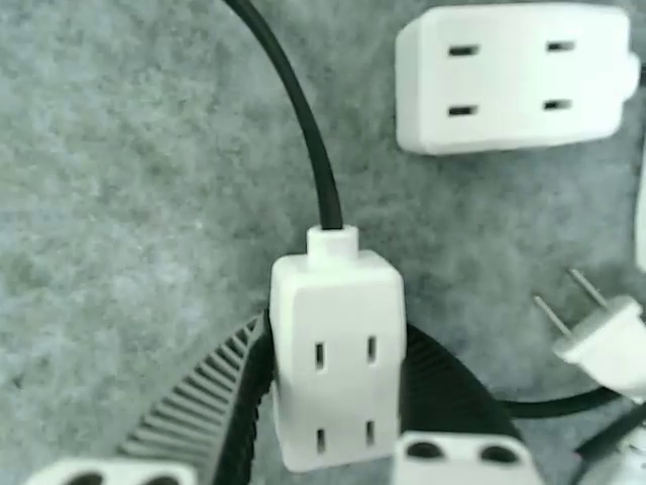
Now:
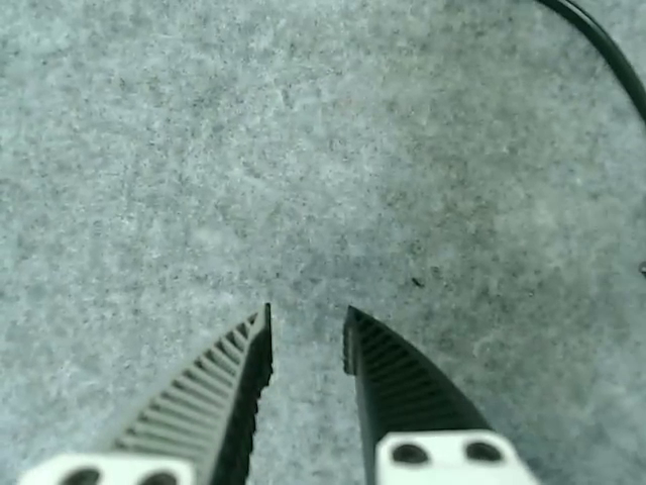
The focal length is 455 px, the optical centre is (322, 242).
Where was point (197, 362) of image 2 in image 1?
on the gripper
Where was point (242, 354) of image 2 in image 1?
on the gripper
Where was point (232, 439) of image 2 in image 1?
on the gripper
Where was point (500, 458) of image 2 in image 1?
on the gripper
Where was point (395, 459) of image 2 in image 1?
on the gripper
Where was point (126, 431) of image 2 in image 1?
on the gripper
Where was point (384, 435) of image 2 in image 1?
on the gripper
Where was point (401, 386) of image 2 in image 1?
on the gripper
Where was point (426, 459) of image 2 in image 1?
on the gripper
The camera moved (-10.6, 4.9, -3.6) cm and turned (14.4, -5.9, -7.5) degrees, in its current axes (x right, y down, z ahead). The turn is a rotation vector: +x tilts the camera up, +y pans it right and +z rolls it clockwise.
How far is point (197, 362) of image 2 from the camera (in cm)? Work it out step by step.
Same point in image 1: it moves with the camera, so can't triangulate
Depth by eye ≈ 10.3 cm
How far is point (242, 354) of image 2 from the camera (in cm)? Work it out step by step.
Same point in image 1: it moves with the camera, so can't triangulate
Depth by eye ≈ 10.5 cm
